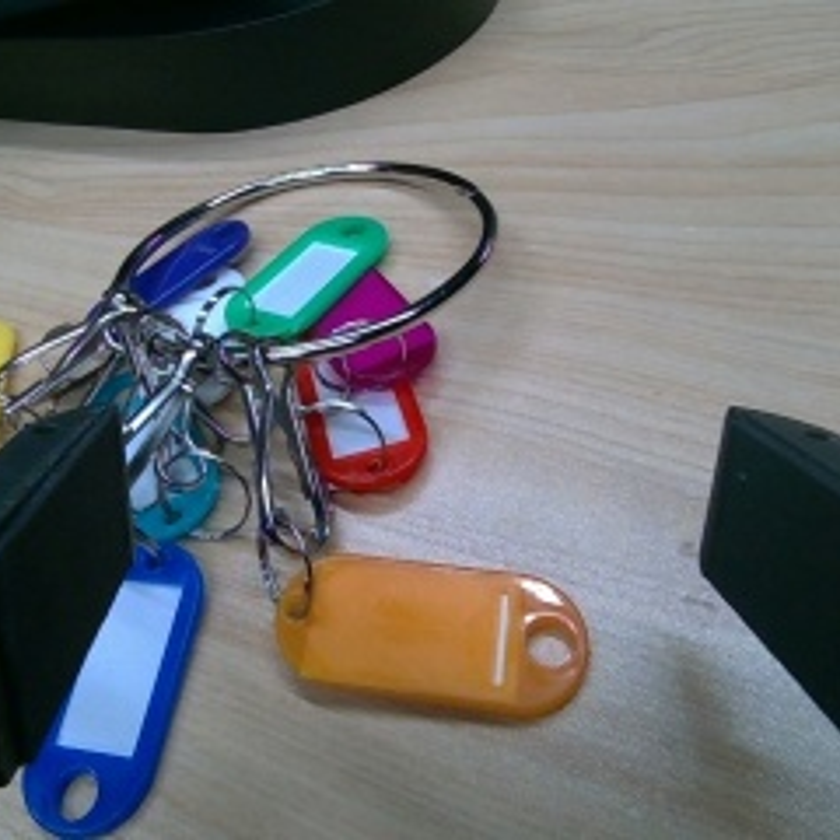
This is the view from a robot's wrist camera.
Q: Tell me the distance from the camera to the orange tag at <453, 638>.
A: 4.5 inches
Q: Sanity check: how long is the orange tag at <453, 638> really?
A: 1.9 inches
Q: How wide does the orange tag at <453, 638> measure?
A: 0.8 inches
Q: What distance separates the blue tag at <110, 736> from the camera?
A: 4.6 inches
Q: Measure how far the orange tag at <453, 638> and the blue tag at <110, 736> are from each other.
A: 2.2 inches
